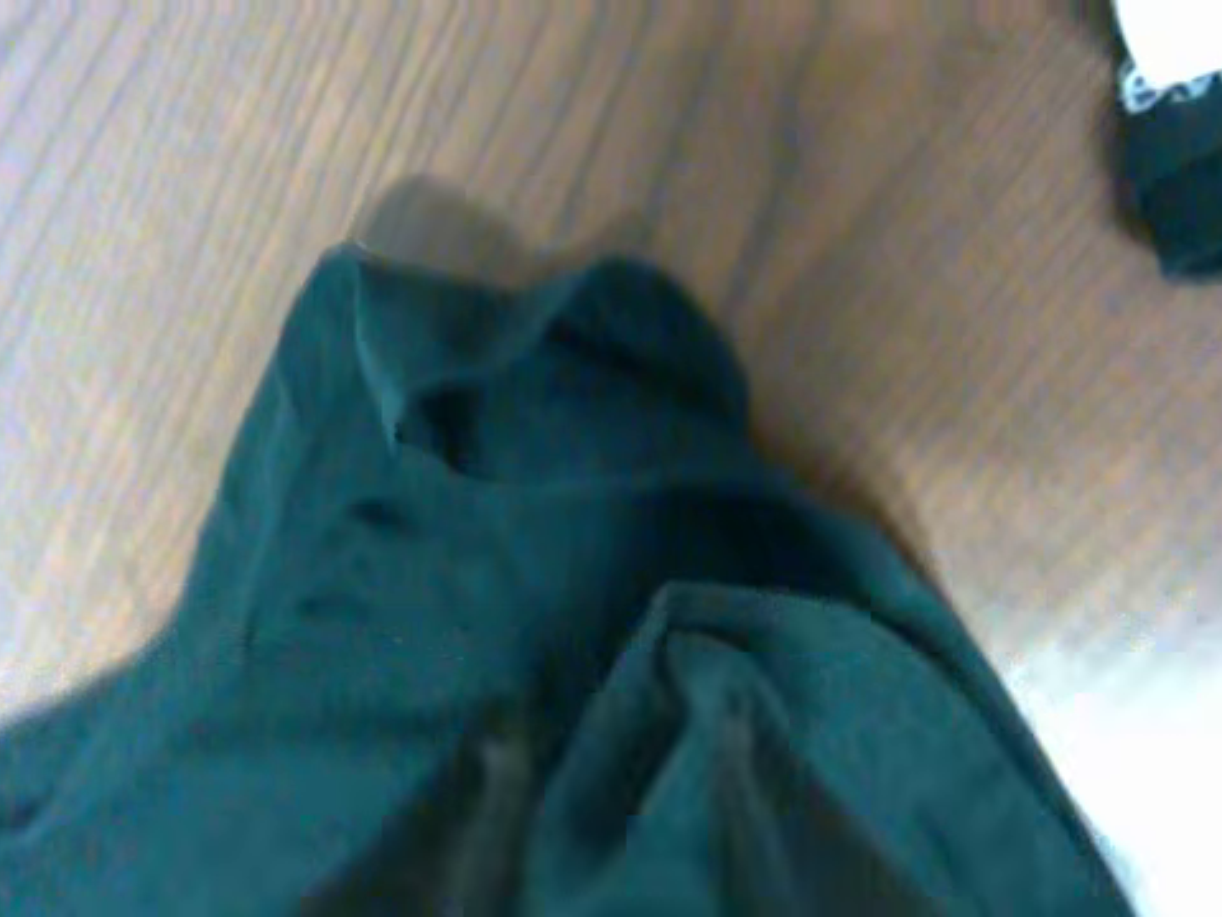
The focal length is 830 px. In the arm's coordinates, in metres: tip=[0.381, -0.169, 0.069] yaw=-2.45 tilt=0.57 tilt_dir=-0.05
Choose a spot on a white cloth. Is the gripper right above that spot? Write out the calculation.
White cloth: at (1190, 36)
Going straight down, the gripper lands at: (778, 617)
Error right in the image: about 0.062 m
Error up in the image: about 0.097 m
Image right, in the arm's axes = (cos(yaw), sin(yaw)) = (cos(-2.45), sin(-2.45)) = (-0.770, -0.638)
Image up, in the arm's axes = (-sin(yaw), cos(yaw)) = (0.638, -0.770)
Move = error right * image right + error up * image up = 0.062 * (-0.770, -0.638) + 0.097 * (0.638, -0.770) = (0.014, -0.114) m
Target = tip + move = (0.381, -0.169) + (0.014, -0.114) = (0.395, -0.283) m
Distance to move = sqrt(0.014^2 + (-0.114)^2) = 0.115 m
Lined up (within 0.02 m)? 0.115 >= 0.02, so no
